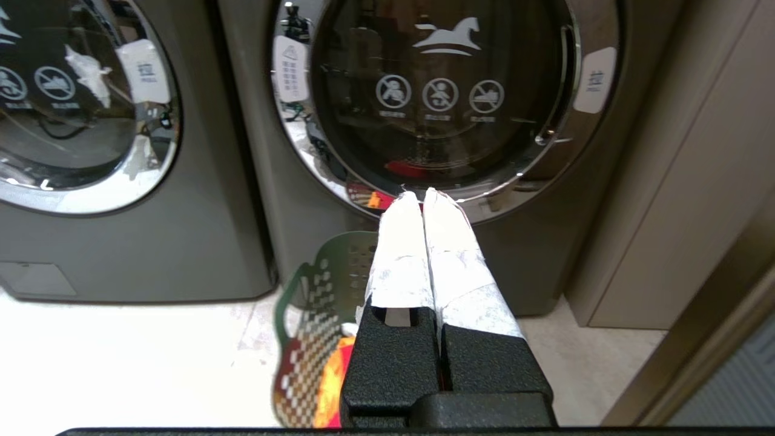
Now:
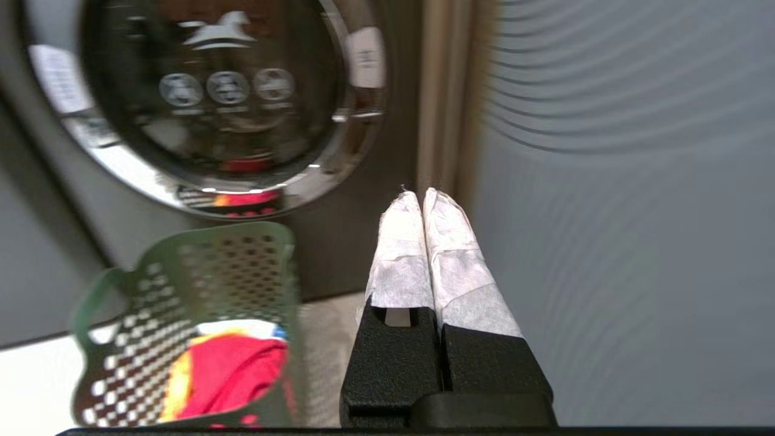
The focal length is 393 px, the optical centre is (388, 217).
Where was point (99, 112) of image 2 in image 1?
[311, 105]
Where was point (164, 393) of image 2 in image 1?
[317, 391]
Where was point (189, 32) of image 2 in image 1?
[423, 35]
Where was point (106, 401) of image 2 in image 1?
[287, 395]
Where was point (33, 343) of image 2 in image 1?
[186, 306]
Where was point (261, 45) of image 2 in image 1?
[484, 55]
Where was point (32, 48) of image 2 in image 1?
[276, 39]
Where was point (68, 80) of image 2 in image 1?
[295, 71]
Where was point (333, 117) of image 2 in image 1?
[536, 138]
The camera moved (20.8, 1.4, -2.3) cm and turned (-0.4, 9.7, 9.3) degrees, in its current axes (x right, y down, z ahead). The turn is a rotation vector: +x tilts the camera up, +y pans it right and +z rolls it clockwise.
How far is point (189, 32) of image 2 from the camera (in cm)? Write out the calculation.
In image 1: (423, 35)
Lens distortion: small
Without the rotation = (423, 35) rotated by (0.4, -9.7, -9.3) degrees = (326, 33)
Shift in x = 326 - 189 = 137 px
Pixels from centre = 326 - 388 = -62 px
Depth = (focal length · move right - pixels from centre · move ahead) / shift = (393 · 20.8 - (-62) · (-2.3)) / 137 = (8174.4 - 142.6) / 137 = 8031.8 / 137 = 58.6 cm
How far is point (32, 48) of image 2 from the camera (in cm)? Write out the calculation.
In image 1: (276, 39)
Lens distortion: small
Without the rotation = (276, 39) rotated by (0.4, -9.7, -9.3) degrees = (169, 50)
Shift in x = 169 - 32 = 137 px
Pixels from centre = 169 - 388 = -219 px
Depth = (focal length · move right - pixels from centre · move ahead) / shift = (393 · 20.8 - (-219) · (-2.3)) / 137 = (8174.4 - 503.7) / 137 = 7670.7 / 137 = 56.0 cm
